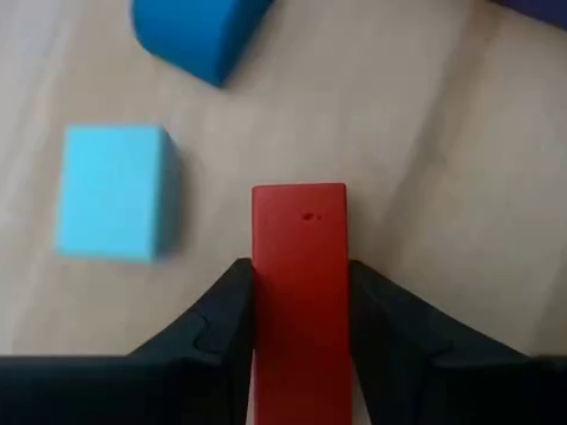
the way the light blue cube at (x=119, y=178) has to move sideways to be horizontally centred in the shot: right.
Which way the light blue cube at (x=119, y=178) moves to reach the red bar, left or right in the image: right.
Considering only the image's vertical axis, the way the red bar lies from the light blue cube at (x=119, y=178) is down.
